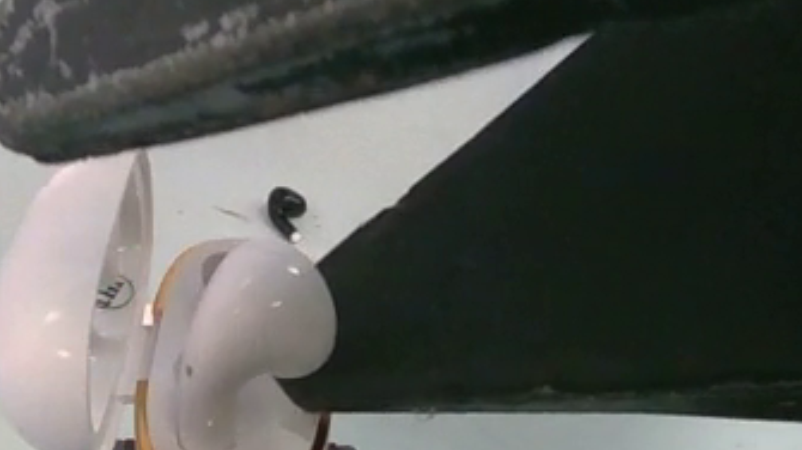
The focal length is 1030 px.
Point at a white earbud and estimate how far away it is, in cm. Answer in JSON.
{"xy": [259, 333], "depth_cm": 11.2}
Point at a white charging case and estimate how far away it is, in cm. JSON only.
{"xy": [82, 350], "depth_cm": 10.8}
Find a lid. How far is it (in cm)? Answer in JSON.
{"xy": [75, 262], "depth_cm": 11.4}
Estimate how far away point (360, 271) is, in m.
0.115
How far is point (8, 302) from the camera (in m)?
0.111
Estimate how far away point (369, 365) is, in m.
0.111
